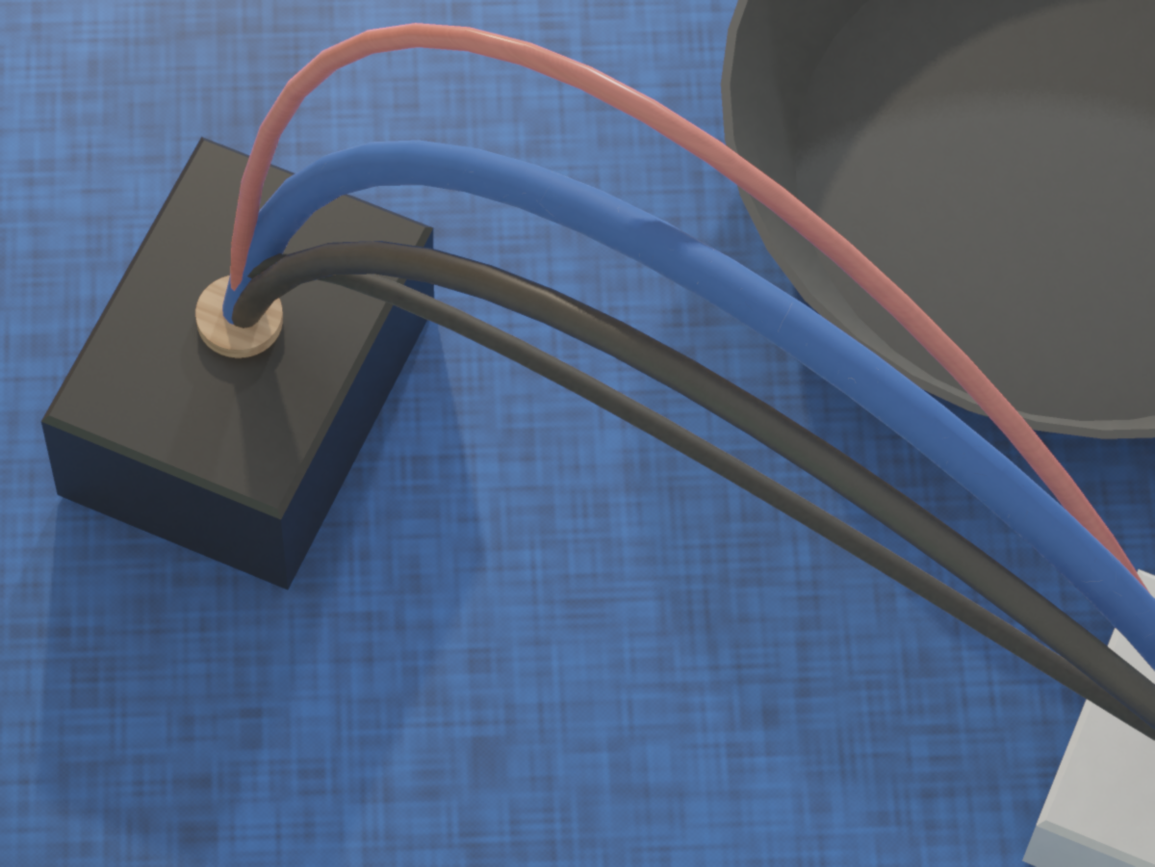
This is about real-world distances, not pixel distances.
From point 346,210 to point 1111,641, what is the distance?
269mm

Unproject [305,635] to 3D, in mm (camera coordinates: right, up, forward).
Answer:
(-84, -62, 1135)

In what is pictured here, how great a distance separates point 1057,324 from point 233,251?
0.274m

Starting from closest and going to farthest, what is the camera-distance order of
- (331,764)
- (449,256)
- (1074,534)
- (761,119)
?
(1074,534), (449,256), (331,764), (761,119)

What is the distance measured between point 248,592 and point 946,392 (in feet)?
0.735

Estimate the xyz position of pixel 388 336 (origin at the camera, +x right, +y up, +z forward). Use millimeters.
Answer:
(-58, 30, 1138)

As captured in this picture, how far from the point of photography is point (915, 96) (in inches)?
48.20

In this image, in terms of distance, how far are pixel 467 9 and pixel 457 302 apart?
113 millimetres

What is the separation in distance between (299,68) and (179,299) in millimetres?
134

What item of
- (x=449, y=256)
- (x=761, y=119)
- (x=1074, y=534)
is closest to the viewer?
(x=1074, y=534)

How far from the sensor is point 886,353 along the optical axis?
3.781ft

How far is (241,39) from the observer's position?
1.232 metres

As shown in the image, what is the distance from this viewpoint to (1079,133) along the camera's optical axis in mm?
1220

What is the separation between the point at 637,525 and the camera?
1155mm

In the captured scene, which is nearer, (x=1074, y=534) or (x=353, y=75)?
(x=1074, y=534)

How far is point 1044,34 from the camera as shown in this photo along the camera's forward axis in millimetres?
1237

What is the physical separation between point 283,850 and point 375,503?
118 millimetres

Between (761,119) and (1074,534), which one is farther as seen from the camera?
(761,119)

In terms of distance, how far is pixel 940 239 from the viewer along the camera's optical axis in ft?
3.937

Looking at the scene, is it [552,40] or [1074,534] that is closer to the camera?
[1074,534]

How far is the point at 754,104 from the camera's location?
3.905 ft

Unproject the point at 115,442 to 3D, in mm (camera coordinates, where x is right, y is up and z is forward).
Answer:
(-138, -3, 1102)

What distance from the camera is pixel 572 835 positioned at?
110.8 centimetres
